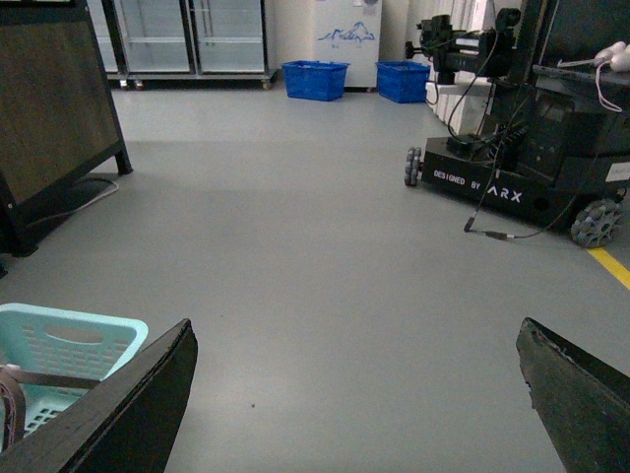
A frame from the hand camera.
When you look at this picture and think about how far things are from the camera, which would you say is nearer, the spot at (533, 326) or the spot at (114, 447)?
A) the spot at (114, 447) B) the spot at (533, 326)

A)

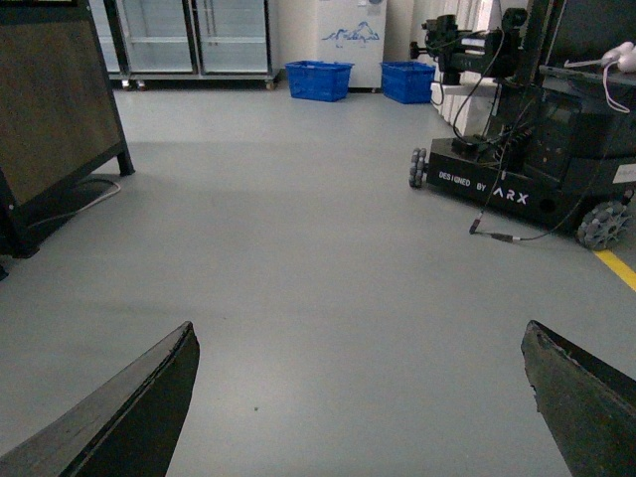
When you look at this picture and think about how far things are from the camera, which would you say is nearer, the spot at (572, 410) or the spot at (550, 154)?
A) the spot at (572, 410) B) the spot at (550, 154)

A)

